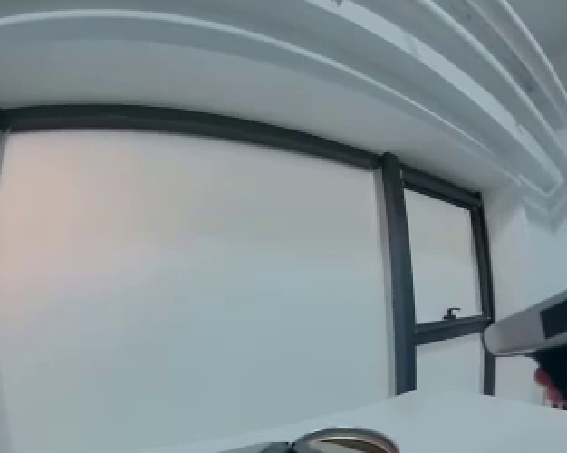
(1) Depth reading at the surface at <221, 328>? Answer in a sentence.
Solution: The depth is 0.96 metres.
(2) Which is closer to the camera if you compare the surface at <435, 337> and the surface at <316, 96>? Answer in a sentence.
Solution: The surface at <316, 96> is closer to the camera.
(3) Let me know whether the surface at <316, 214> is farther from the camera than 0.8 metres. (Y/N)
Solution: Y
